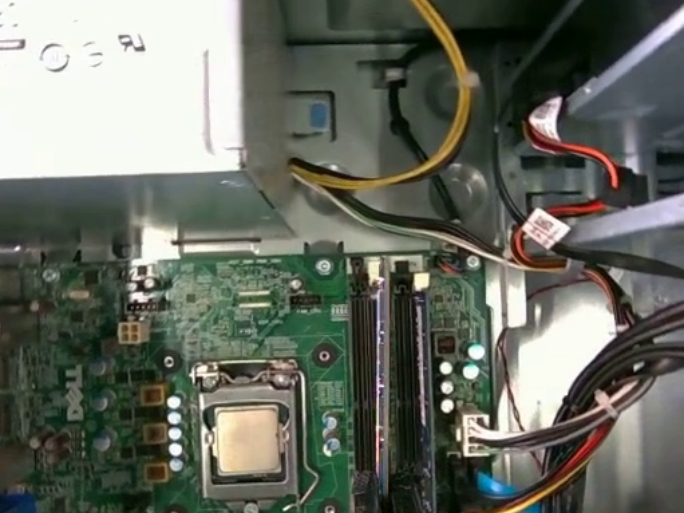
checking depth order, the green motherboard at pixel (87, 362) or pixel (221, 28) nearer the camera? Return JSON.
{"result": "pixel (221, 28)"}
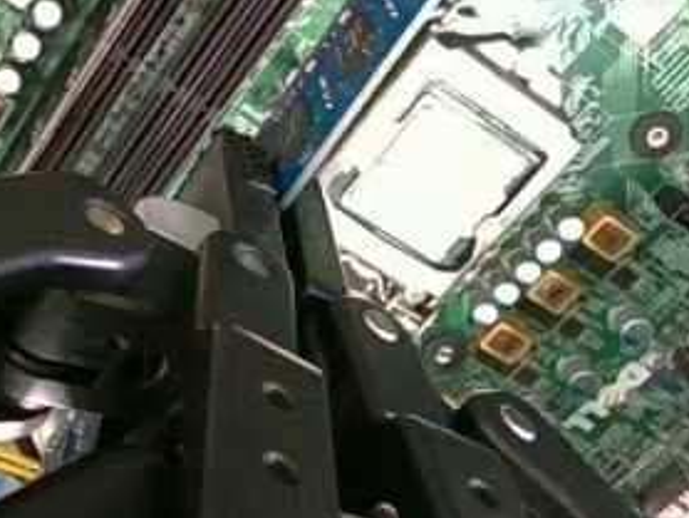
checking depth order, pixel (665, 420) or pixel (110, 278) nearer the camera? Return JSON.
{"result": "pixel (110, 278)"}
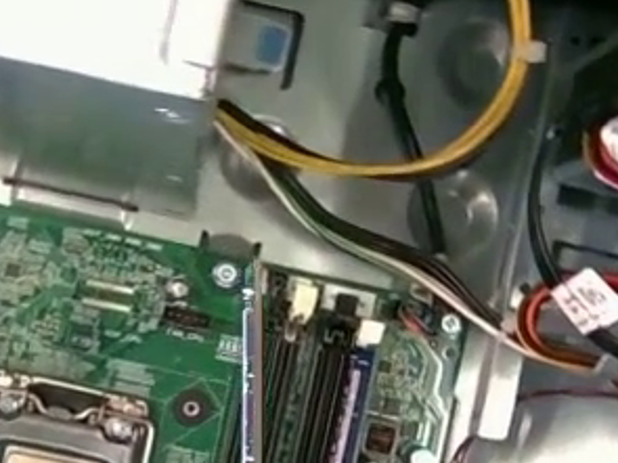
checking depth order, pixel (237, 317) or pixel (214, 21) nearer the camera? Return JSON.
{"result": "pixel (214, 21)"}
